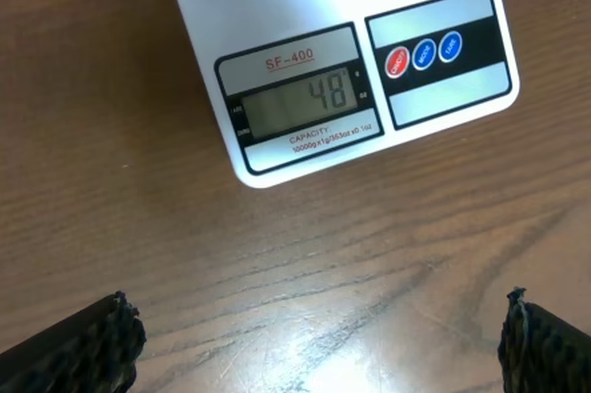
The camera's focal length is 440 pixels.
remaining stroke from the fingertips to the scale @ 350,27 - 14 centimeters.
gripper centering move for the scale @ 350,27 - 1 centimeter to the right; 4 centimeters up.
